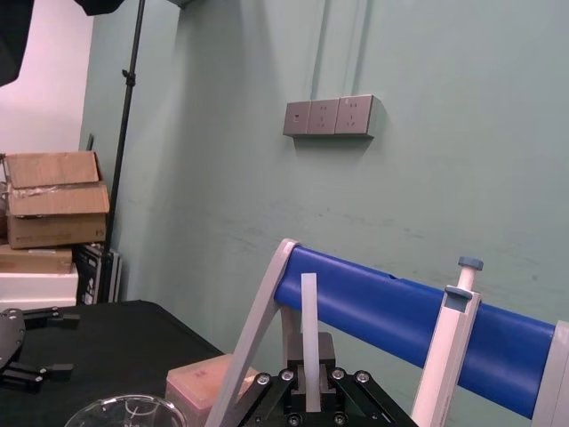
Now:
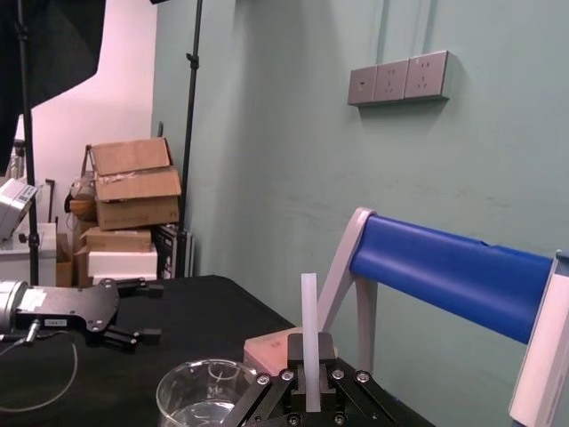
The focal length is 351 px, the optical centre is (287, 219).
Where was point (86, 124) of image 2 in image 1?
[1, 130]
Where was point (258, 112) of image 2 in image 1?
[195, 134]
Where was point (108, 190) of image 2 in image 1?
[23, 205]
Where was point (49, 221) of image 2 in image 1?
out of view
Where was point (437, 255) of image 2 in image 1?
[353, 287]
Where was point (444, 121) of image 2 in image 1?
[369, 157]
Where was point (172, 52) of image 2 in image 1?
[107, 65]
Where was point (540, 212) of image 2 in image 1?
[447, 244]
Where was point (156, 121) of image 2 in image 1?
[85, 133]
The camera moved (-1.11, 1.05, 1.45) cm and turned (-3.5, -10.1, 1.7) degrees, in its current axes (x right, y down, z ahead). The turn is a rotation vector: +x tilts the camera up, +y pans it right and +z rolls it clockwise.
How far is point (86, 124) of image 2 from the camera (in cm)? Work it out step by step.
In image 1: (1, 130)
Lens distortion: small
Corrected for the turn = (1, 130) rotated by (3.5, 10.1, -1.7) degrees = (86, 125)
Parallax in y = 125 − 124 = 1 px, too small to triangulate
Estimated depth ≈ 239.7 cm
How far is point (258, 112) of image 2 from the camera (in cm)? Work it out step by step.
In image 1: (195, 134)
Lens distortion: small
Corrected for the turn = (195, 134) rotated by (3.5, 10.1, -1.7) degrees = (255, 116)
Parallax in y = 116 − 112 = 4 px, too small to triangulate
Estimated depth ≈ 135.6 cm
